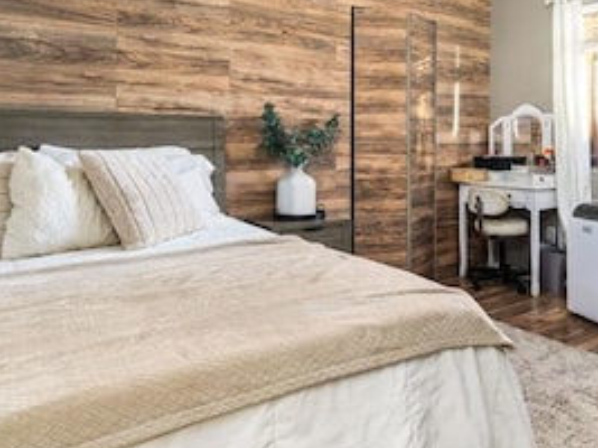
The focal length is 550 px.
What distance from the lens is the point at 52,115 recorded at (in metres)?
2.96

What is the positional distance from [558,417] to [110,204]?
1933 mm

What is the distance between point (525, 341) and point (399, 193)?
147 cm

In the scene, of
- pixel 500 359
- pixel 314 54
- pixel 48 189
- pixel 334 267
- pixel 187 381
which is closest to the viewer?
pixel 187 381

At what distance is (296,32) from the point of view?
3.51 m

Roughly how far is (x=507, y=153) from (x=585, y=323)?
1626mm

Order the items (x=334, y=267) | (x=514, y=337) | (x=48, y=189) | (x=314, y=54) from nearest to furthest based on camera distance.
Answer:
1. (x=334, y=267)
2. (x=48, y=189)
3. (x=514, y=337)
4. (x=314, y=54)

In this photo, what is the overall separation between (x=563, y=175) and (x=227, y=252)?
2533 millimetres

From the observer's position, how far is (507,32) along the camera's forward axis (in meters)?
4.13

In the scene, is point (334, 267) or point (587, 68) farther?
point (587, 68)

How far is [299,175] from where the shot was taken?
3441mm

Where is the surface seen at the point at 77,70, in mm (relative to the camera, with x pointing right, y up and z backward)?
(-1039, 785, -3037)

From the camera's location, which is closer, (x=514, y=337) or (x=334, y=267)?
(x=334, y=267)

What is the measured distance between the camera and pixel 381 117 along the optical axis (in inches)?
153

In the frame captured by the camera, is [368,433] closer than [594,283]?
Yes

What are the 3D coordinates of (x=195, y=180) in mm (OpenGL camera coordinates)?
(-439, 224, -2810)

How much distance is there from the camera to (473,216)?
13.9 feet

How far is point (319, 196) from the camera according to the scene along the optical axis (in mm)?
3794

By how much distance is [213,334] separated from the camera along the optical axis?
1.28 m

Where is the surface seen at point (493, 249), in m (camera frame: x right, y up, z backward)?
(1.59, -0.22, -4.33)

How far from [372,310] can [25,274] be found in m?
1.23

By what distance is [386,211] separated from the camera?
3.97 meters

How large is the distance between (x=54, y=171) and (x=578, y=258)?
2.74 metres
